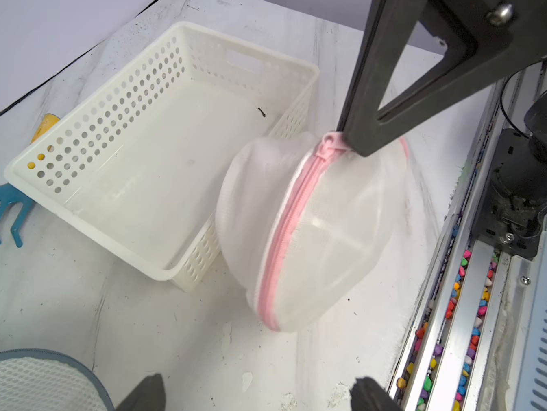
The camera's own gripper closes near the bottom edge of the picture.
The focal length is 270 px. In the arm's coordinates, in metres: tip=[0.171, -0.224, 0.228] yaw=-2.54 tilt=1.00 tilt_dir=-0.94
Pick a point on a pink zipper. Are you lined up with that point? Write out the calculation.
Pink zipper: at (283, 225)
Going straight down, the gripper lands at: (273, 402)
Error right in the image ≈ 0.010 m
Error up in the image ≈ 0.072 m
Image right, in the arm's axes = (cos(yaw), sin(yaw)) = (cos(-2.54), sin(-2.54)) = (-0.824, -0.566)
Image up, in the arm's axes = (-sin(yaw), cos(yaw)) = (0.566, -0.824)
Move = error right × image right + error up × image up = 0.010 × (-0.824, -0.566) + 0.072 × (0.566, -0.824) = (0.033, -0.065) m
Target = tip + move = (0.171, -0.224) + (0.033, -0.065) = (0.204, -0.289) m
Length of the move = √(0.033² + (-0.065)²) = 0.073 m
Lined up (within 0.02 m)? 0.073 ≥ 0.02, so no
